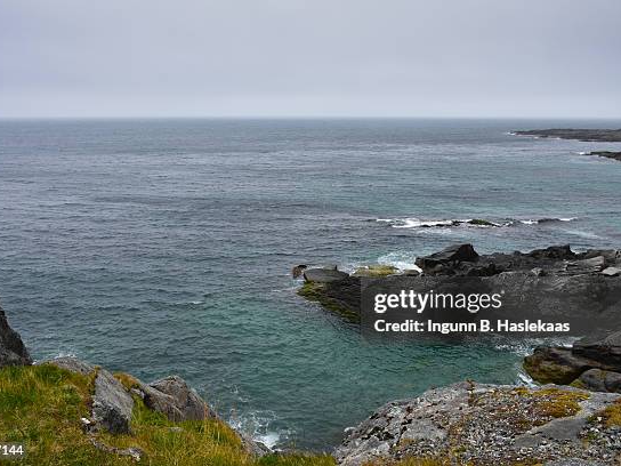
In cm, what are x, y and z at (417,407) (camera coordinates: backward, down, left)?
(-1799, 614, -376)

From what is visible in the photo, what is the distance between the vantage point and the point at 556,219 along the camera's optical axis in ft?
256

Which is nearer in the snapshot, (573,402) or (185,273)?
(573,402)

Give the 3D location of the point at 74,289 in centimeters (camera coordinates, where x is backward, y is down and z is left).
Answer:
(-4940, 557, 2322)

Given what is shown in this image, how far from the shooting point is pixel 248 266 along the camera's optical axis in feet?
188

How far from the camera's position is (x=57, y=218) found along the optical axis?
7779cm

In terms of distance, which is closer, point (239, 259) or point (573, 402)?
point (573, 402)

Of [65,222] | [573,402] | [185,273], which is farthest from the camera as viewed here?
[65,222]

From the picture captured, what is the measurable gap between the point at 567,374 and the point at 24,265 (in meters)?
53.6

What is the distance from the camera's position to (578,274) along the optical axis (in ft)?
151

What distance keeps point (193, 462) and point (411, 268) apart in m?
43.2

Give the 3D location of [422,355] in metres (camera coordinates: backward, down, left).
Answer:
(-38.44, 9.25, -8.46)

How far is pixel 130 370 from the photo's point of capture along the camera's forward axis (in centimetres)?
3507

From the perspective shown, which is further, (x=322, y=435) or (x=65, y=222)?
(x=65, y=222)

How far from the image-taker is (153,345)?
39.0m

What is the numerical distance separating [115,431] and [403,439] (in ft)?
27.4

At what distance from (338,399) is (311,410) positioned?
214 cm

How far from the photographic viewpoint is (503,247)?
62.6 meters

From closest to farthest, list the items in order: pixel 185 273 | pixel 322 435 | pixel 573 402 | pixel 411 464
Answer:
1. pixel 411 464
2. pixel 573 402
3. pixel 322 435
4. pixel 185 273

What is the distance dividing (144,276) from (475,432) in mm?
44603

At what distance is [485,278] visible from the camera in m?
47.6

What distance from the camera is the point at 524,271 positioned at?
47.7 meters

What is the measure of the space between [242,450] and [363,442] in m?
4.49
